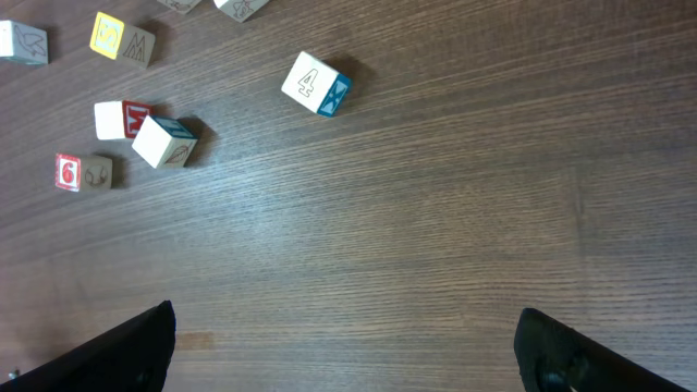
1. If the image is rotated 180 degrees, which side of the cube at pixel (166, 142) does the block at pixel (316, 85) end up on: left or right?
left
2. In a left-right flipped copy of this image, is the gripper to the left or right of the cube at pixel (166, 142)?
left
